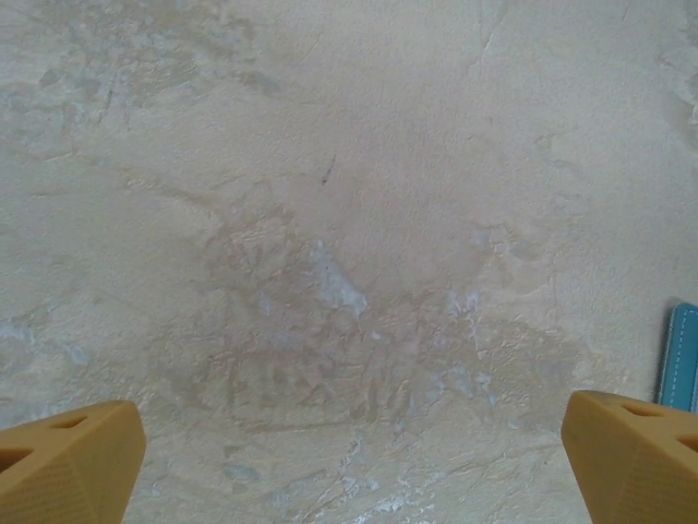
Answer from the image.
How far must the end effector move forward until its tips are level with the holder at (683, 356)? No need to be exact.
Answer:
75 millimetres.
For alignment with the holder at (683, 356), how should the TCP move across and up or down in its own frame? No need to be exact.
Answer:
Right by 144 millimetres, down by 44 millimetres.
